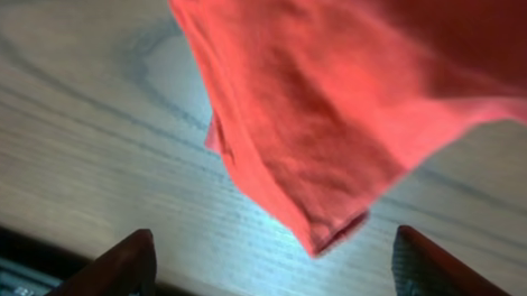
(1) what's the side-to-side gap from the fingers to the cloth @ (382, 35)
Answer in cm. Use a full sentence.
Solution: The lateral shift required before the jaws line up with the cloth @ (382, 35) is 4.5 cm right.
(2) Robot self-check: advance 3 cm in gripper direction; still short of the cloth @ (382, 35)? True or false?
Solution: True
